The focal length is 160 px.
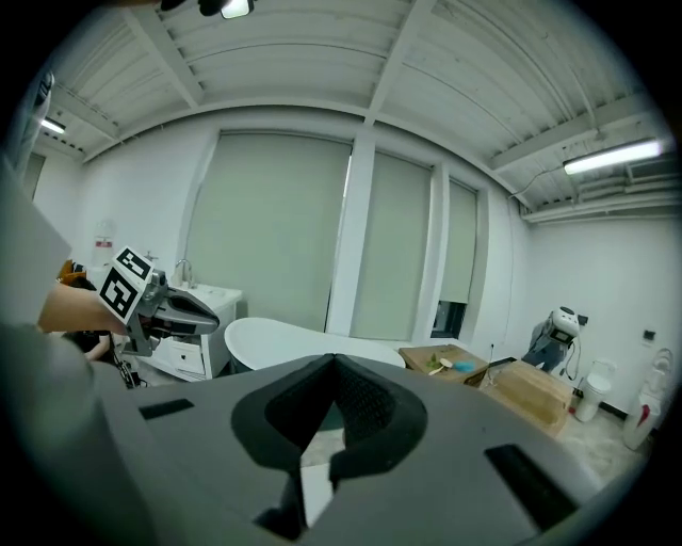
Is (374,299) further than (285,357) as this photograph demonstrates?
Yes

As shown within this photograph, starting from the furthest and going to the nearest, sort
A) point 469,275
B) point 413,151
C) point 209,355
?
point 469,275, point 413,151, point 209,355

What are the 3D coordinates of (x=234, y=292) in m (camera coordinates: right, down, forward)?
(-0.921, 0.167, 1.272)

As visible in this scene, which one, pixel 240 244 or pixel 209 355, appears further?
pixel 240 244

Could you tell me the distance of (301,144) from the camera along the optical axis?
1353mm

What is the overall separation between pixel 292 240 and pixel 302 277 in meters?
0.357

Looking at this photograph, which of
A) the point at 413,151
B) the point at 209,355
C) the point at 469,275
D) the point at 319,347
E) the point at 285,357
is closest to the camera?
the point at 209,355

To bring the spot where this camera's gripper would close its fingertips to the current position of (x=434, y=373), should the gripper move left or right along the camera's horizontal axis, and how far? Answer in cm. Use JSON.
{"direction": "right", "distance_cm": 65.0}

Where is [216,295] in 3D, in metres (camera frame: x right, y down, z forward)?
(-0.966, 0.174, 1.086)

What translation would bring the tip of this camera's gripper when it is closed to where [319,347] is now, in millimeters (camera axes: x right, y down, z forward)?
(-158, 541, 1127)

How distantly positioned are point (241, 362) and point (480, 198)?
2980 millimetres

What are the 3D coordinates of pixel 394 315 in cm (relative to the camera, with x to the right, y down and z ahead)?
(58.9, 44.1, 164.1)

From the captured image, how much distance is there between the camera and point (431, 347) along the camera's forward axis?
1.305 metres

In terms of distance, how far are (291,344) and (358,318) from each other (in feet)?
2.316

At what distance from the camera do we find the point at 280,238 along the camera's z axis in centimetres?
141.2

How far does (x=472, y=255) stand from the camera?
5.758 ft

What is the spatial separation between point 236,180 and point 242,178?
0.227 ft

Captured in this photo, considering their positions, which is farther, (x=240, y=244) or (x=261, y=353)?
(x=240, y=244)

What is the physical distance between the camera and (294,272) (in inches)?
57.57

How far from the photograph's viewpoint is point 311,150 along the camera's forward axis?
137.7 centimetres

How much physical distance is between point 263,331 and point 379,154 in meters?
2.032

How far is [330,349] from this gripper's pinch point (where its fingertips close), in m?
1.272

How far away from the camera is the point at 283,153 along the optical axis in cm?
133.6

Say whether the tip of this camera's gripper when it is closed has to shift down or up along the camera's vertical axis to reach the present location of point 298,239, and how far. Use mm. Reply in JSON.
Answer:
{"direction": "up", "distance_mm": 370}

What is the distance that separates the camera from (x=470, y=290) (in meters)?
1.778

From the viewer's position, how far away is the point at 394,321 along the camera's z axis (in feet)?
5.405

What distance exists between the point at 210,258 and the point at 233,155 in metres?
1.087
